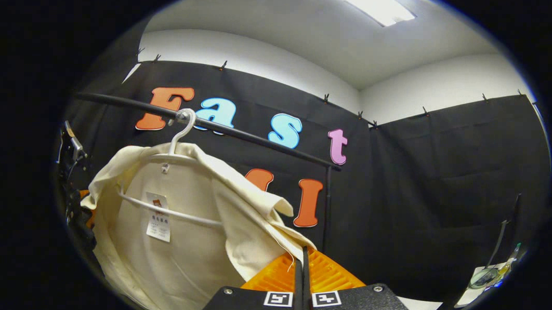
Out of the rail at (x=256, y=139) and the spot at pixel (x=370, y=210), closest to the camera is the rail at (x=256, y=139).
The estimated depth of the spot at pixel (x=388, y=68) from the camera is 180.2 centimeters.
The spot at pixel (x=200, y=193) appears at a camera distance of 23.7 centimeters.
